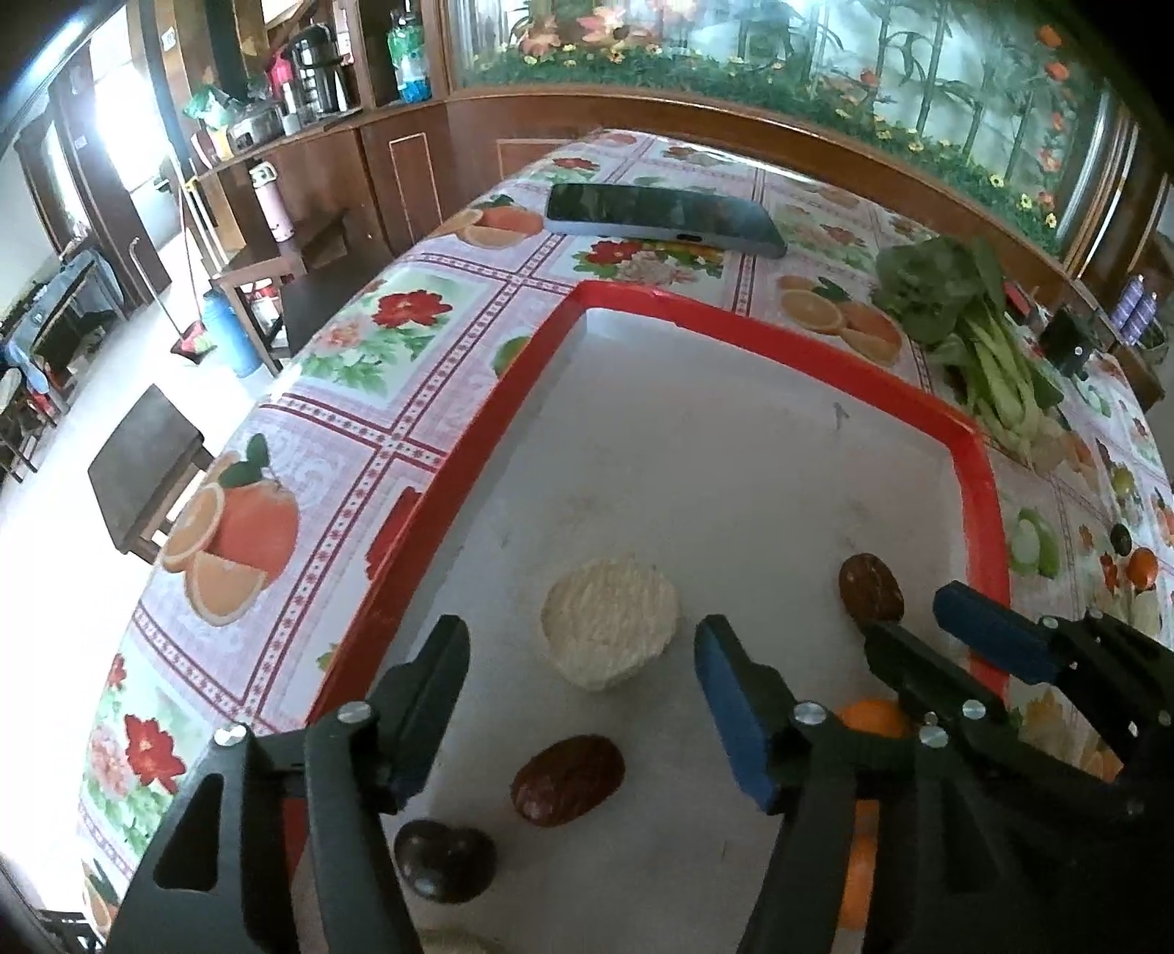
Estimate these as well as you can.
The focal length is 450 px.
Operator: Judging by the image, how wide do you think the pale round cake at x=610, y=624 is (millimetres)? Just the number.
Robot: 36
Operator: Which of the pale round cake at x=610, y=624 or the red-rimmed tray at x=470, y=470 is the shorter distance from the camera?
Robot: pale round cake
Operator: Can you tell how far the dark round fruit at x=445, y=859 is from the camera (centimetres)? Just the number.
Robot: 8
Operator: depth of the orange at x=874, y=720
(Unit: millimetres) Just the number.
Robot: 95
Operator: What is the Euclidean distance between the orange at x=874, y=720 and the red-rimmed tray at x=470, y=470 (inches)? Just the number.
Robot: 6
